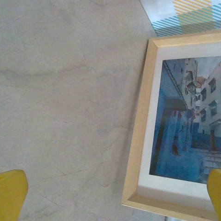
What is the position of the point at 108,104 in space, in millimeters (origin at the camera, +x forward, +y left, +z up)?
(368, 3, 12)

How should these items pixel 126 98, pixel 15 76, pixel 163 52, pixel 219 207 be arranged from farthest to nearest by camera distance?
pixel 163 52 → pixel 126 98 → pixel 15 76 → pixel 219 207

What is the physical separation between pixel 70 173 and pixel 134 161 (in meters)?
0.17

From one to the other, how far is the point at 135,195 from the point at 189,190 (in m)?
0.12

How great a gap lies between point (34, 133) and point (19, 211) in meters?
0.15

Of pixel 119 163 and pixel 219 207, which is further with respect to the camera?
pixel 119 163

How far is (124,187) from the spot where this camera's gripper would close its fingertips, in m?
0.32

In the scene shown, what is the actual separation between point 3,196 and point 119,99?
1.101 ft

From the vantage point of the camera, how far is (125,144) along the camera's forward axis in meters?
0.43

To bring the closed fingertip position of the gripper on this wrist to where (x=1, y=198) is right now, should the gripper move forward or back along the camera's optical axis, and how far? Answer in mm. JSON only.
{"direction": "back", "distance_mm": 18}

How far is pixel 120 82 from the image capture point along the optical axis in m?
0.41

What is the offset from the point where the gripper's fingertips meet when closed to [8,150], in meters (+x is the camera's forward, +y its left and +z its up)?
(0.116, 0.120, -0.010)

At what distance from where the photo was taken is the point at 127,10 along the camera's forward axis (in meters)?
0.42

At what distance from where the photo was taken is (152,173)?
39.0cm

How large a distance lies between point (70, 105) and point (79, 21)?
0.14 meters

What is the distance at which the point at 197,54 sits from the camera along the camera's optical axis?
0.44 metres

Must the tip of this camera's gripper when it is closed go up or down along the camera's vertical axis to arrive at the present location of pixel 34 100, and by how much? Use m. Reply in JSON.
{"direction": "up", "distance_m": 0.049}

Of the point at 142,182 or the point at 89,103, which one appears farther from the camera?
the point at 142,182

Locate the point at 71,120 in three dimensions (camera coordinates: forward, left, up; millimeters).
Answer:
(288, 60, -16)

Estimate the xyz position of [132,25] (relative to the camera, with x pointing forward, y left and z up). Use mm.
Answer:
(446, -56, 212)

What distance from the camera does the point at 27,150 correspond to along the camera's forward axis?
227mm

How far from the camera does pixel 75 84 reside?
0.959ft

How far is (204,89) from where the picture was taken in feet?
1.32

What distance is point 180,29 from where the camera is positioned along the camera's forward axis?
0.55 meters

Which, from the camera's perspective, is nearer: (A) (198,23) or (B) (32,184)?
(B) (32,184)

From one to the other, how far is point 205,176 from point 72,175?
25.1cm

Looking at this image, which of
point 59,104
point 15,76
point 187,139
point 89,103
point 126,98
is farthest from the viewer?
point 126,98
